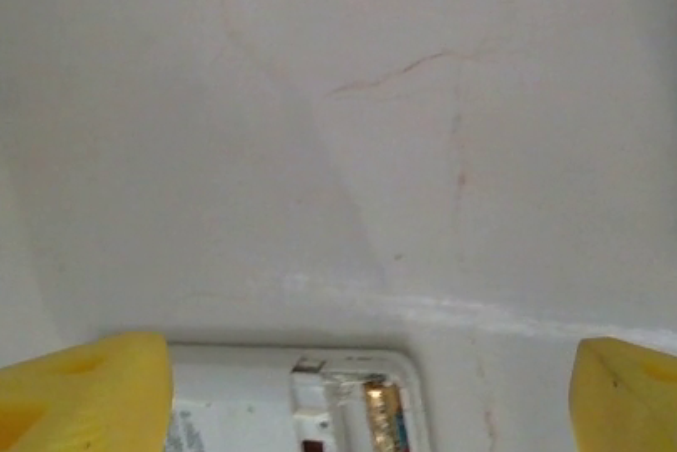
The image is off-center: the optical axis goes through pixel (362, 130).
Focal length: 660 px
Input: If the gripper's fingertips are the origin and the axes are the camera's (x forward, y left, z up), what are the seated battery's coordinates in cm?
Output: (9.8, -0.7, -6.0)
Input: How is the overturned remote positioned relative to the gripper's fingertips? Answer with x, y, z in cm, where the camera axes are x forward, y left, z up.
Output: (11.1, 4.2, -6.4)
